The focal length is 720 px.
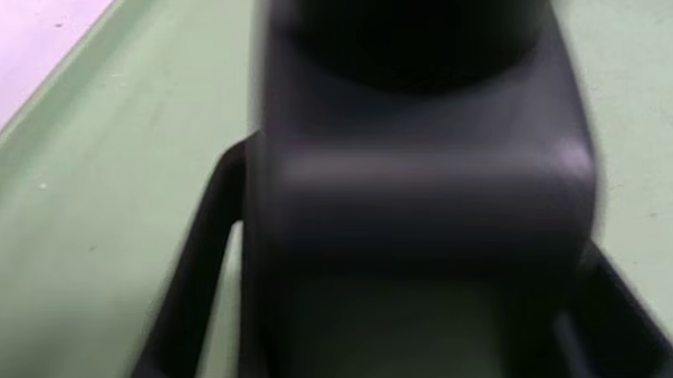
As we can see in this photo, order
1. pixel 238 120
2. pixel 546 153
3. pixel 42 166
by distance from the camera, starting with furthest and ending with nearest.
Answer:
pixel 238 120 → pixel 42 166 → pixel 546 153

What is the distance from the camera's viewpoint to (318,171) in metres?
0.076

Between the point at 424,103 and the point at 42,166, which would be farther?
the point at 42,166

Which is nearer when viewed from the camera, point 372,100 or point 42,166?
point 372,100

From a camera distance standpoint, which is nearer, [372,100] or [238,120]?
[372,100]

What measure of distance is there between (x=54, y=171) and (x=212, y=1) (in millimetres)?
84

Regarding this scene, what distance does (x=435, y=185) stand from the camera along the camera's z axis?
0.077 meters

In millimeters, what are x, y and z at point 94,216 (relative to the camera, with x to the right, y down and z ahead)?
(-61, 7, 178)

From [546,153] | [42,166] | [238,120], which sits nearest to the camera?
[546,153]

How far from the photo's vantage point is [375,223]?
7.7 centimetres

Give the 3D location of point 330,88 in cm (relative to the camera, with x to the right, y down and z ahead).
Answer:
(-0.1, -1.1, 8.1)

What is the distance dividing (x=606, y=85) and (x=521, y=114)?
0.592 ft

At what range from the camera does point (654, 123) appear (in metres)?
0.236

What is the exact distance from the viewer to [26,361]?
0.152 meters

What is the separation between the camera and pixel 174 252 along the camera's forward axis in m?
0.176

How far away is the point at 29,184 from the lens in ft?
0.591

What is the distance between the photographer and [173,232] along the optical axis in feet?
0.590

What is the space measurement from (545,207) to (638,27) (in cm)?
22.1

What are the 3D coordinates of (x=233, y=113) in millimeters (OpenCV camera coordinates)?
(-30, -22, 208)

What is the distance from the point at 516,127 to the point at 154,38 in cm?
16.6

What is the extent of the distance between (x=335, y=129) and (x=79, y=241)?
0.115 metres

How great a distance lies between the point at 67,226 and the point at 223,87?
6.4 cm

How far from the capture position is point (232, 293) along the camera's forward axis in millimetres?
169
